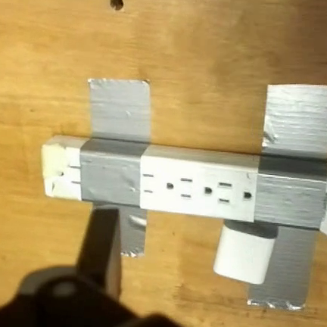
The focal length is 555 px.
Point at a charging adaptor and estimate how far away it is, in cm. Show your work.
Location: (242, 251)
Endpoints: (236, 280), (251, 223)
Apparent size = √((251 − 236)² + (280 − 223)²) = 59 px
Real size ≈ 4.6 cm
Depth = focal length × real size ÷ apparent size = 555 × 4.6 ÷ 59 = 43.3 cm
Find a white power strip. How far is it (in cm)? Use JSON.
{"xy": [195, 183], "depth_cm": 40.1}
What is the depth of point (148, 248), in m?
0.468
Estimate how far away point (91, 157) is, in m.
0.409
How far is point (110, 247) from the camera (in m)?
0.133
